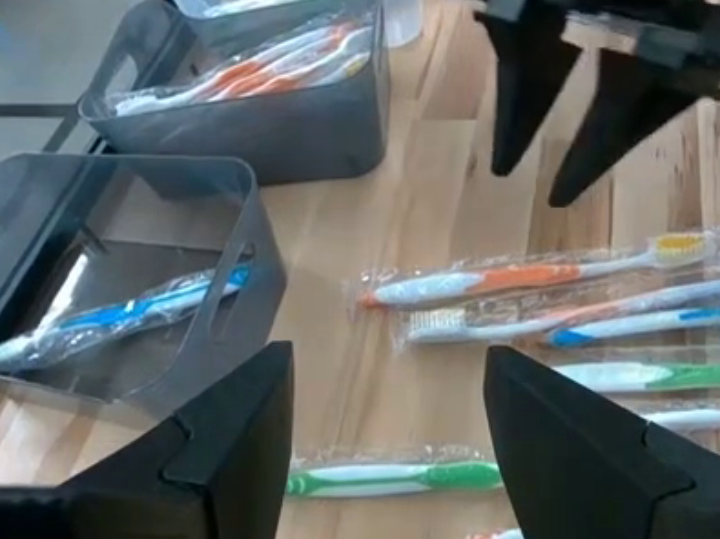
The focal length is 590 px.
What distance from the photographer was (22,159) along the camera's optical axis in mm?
367

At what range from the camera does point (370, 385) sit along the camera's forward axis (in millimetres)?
310

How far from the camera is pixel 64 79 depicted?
90.86 inches

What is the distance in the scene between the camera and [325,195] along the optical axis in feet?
1.30

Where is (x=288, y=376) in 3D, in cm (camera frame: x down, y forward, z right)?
(1.8, 9.9, -1.2)

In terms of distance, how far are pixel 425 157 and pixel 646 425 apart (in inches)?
13.21

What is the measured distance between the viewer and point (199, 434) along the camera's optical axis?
7.0cm

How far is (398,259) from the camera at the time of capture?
354mm

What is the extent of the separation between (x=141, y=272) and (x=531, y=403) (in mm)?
353

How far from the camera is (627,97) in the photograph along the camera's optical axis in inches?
9.75

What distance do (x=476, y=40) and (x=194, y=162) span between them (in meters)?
0.25

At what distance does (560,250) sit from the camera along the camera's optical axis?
333 mm

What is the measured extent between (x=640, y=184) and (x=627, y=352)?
110 mm

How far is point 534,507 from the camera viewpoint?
0.09 m

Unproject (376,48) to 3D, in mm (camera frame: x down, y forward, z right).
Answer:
(-137, 368, 10)

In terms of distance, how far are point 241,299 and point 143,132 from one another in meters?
0.15

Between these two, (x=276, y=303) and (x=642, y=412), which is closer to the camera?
(x=642, y=412)

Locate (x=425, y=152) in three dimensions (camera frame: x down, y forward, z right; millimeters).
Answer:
(-79, 400, 43)

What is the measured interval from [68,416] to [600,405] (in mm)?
339

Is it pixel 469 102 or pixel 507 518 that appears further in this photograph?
pixel 469 102

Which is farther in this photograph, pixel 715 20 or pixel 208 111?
pixel 208 111

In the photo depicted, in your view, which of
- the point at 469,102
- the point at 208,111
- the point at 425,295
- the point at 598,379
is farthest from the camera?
the point at 469,102

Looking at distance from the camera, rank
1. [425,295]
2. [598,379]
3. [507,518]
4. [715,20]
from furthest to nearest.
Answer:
1. [425,295]
2. [598,379]
3. [507,518]
4. [715,20]
